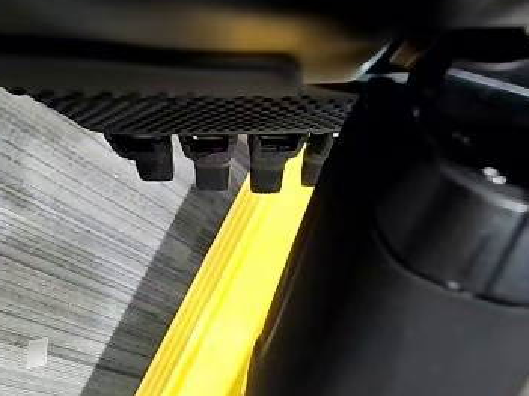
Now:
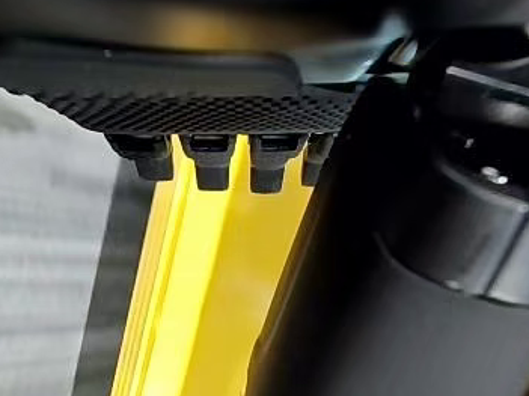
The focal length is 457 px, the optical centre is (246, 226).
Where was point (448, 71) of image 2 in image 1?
on the gripper
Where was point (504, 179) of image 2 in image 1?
on the gripper
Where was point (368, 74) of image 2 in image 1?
on the gripper
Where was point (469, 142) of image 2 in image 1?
on the gripper
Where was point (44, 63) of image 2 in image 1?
on the gripper
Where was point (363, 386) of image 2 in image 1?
on the gripper
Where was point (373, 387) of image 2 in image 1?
on the gripper
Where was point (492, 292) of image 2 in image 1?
on the gripper
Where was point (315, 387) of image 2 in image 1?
on the gripper
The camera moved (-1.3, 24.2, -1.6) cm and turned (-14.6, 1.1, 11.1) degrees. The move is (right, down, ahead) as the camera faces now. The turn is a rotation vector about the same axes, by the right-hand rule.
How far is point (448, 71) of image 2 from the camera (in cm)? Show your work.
In image 1: it moves with the camera, so can't triangulate
Depth by eye ≈ 5.3 cm
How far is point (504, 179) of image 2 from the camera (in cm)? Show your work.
In image 1: it moves with the camera, so can't triangulate
Depth by eye ≈ 4.7 cm
